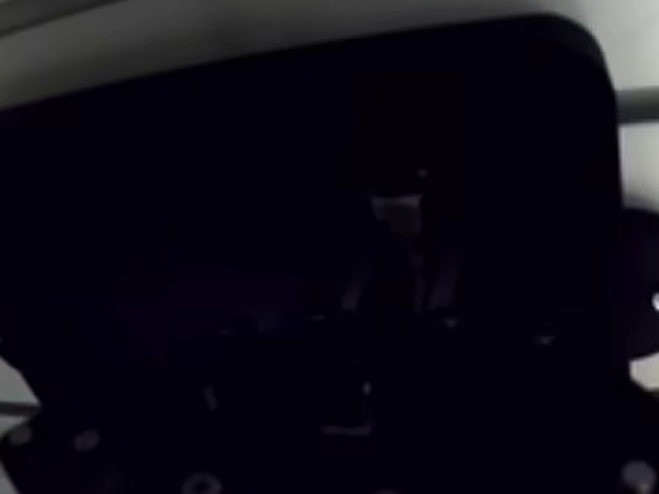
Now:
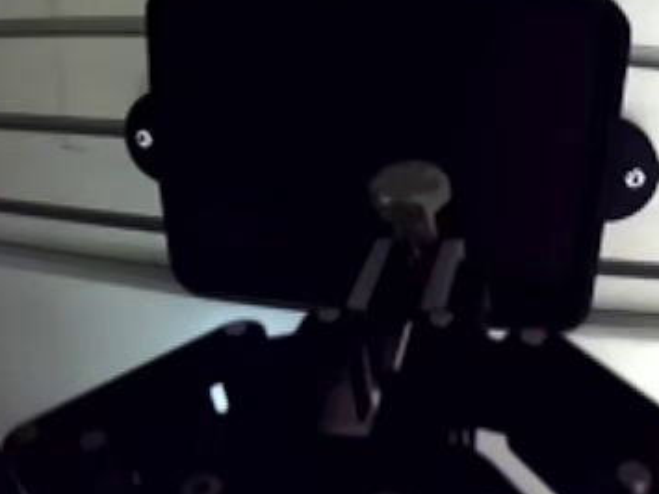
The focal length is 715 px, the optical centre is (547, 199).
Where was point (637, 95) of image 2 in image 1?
[654, 168]
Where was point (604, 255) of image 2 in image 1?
[644, 387]
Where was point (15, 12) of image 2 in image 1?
out of view
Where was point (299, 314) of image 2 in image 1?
out of view
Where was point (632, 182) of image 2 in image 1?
out of view
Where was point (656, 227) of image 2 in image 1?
out of view
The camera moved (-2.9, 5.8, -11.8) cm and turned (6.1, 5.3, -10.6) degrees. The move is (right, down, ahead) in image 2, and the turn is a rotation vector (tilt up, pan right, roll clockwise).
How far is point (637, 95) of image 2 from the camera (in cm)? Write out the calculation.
Match in image 1: (654, 168)
Lens distortion: small
Without the rotation = (654, 168) rotated by (-6.1, -5.3, 10.6) degrees = (584, 258)
Shift in y = 258 − 95 = 163 px
Pixels from centre = 258 − 199 = 59 px
Depth = (focal length × move down − pixels from centre × move ahead) / shift = (715 × 5.8 − 59 × (-11.8)) / 163 = (4147 − (-696.2)) / 163 = 4843.2 / 163 = 29.7 cm
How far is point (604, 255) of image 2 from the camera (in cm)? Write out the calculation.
Match in image 1: (644, 387)
Lens distortion: small
Without the rotation = (644, 387) rotated by (-6.1, -5.3, 10.6) degrees = (536, 478)
Shift in y = 478 − 255 = 223 px
Pixels from centre = 478 − 199 = 279 px
Depth = (focal length × move down − pixels from centre × move ahead) / shift = (715 × 5.8 − 279 × (-11.8)) / 223 = (4147 − (-3292.2)) / 223 = 7439.2 / 223 = 33.4 cm
